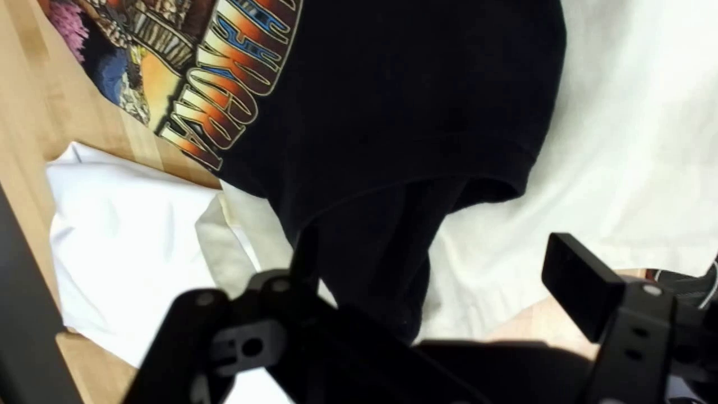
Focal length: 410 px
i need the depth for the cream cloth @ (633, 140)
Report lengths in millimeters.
254 millimeters
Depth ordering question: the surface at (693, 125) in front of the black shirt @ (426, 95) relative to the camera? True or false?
False
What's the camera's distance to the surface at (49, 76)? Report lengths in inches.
14.4 inches
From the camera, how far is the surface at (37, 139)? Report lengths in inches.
15.7 inches
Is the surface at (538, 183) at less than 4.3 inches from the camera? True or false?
False
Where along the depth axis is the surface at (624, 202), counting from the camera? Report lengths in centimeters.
28.3 centimeters
